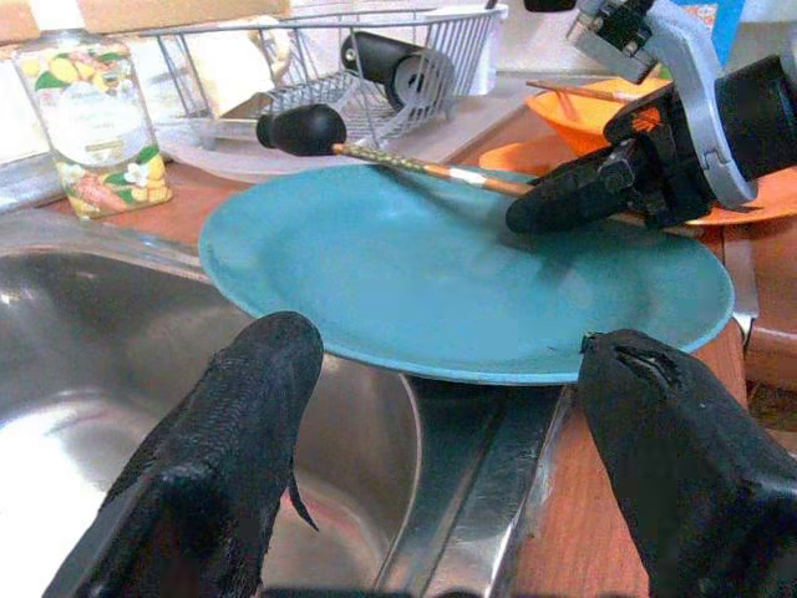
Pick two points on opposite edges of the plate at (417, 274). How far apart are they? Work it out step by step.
Actual size: about 20.3 cm
Edges: (206, 224), (704, 343)
Apparent size = sqrt((704 - 206)^2 + (343 - 224)^2) = 512 px
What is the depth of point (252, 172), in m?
0.410
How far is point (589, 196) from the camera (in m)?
0.237
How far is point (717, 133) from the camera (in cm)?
20.1
